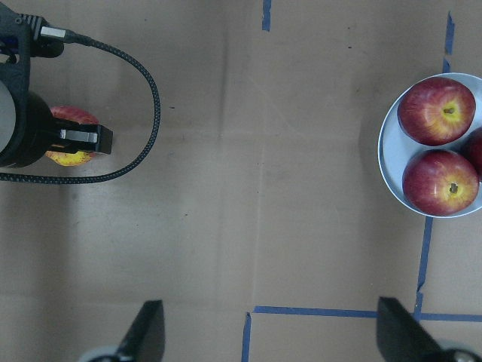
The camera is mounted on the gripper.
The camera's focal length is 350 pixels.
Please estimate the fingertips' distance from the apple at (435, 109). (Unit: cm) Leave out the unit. 33.2
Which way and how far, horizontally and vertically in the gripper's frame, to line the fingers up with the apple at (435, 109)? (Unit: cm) right by 20.0 / up by 11.1
